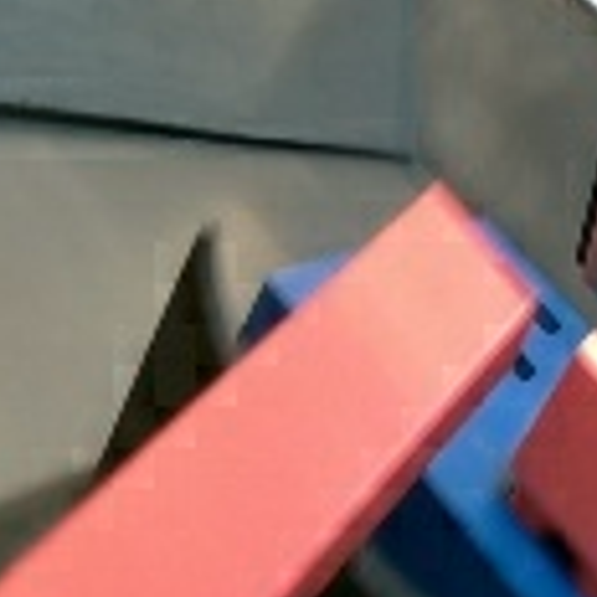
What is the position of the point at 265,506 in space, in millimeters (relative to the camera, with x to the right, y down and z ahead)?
(-7, 34, 181)

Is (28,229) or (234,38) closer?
(28,229)

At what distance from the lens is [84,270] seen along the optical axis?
0.326 m

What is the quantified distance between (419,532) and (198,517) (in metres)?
0.108

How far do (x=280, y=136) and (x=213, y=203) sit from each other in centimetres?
10.7

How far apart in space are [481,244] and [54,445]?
140 millimetres

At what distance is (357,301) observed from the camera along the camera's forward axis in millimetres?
206

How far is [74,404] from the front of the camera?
27.8 centimetres

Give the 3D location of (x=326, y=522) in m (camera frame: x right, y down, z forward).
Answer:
(0.007, 0.036, 0.180)

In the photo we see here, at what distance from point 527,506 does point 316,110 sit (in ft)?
1.037

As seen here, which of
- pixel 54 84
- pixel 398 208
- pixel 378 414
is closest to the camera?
pixel 378 414

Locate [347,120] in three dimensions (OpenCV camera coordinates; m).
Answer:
(0.036, -0.096, 0.573)

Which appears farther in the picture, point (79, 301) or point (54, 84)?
point (54, 84)

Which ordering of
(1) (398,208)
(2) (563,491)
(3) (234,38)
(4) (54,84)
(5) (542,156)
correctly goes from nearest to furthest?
1. (2) (563,491)
2. (4) (54,84)
3. (3) (234,38)
4. (1) (398,208)
5. (5) (542,156)

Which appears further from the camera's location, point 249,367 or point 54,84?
point 54,84

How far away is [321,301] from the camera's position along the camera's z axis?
0.673 ft

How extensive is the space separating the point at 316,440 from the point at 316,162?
35.6cm

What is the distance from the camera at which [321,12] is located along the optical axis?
0.556m

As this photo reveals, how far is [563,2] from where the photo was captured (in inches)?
23.83

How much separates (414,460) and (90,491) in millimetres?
104

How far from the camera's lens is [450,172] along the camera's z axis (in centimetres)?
63.6

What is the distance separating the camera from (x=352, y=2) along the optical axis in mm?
588

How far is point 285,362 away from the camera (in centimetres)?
19.7
